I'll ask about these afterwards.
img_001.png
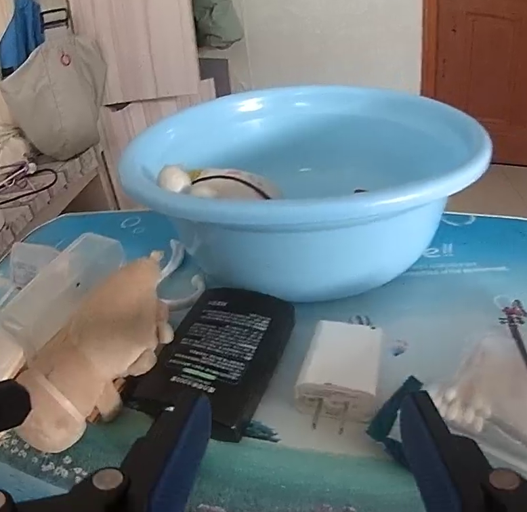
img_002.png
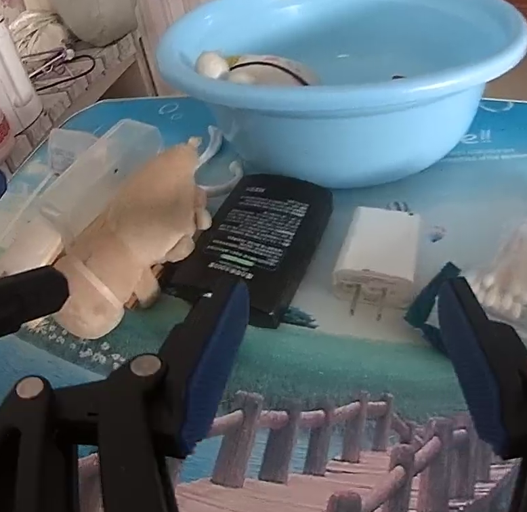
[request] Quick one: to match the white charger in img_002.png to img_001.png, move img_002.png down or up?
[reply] Down
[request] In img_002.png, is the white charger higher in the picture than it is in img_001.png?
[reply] Yes
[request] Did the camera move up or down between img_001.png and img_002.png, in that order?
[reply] Down
